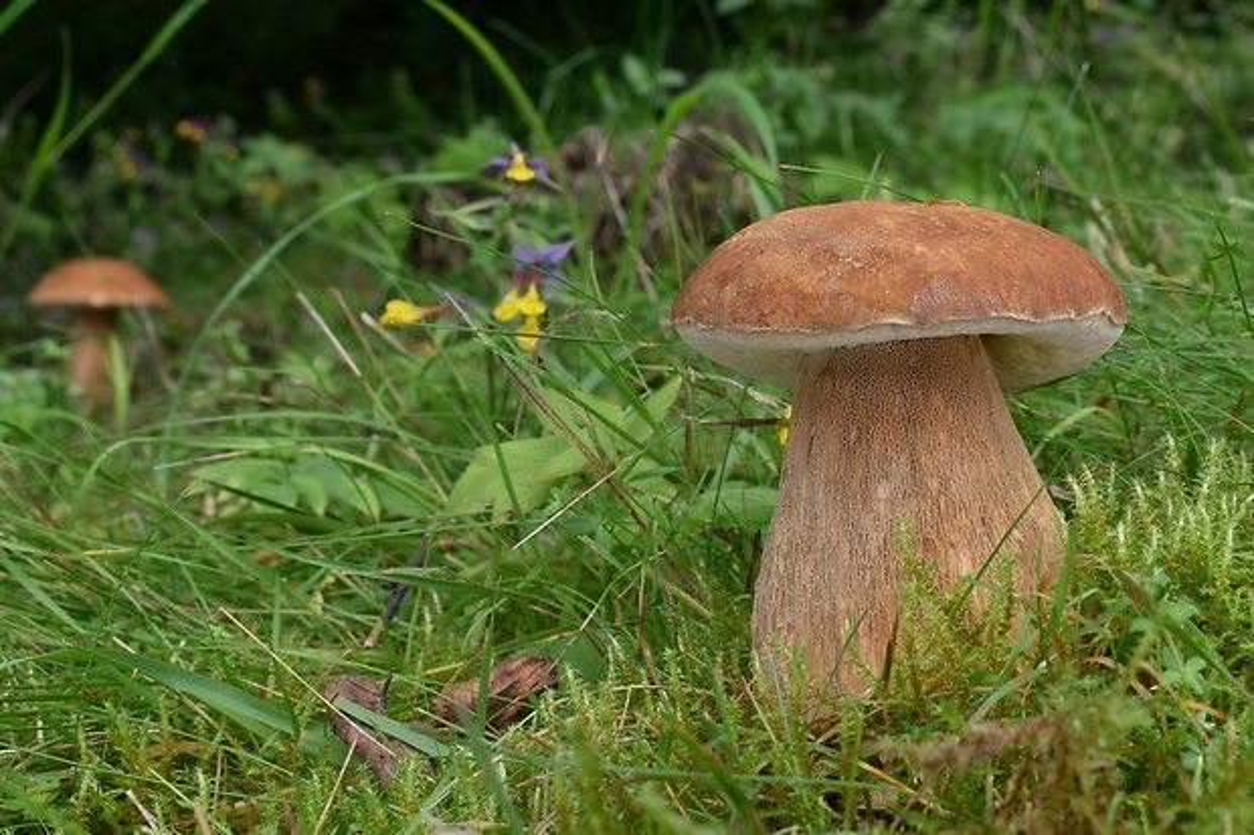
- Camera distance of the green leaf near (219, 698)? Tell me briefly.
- 17.9 in, roughly.
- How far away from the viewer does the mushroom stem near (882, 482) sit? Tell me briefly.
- Estimated at 18.3 in.
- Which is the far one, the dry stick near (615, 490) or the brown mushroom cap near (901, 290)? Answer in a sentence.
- The dry stick lies farther out.
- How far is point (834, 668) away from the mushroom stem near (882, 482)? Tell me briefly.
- roughly 2.1 in
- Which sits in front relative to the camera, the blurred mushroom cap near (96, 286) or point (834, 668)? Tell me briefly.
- Point (834, 668).
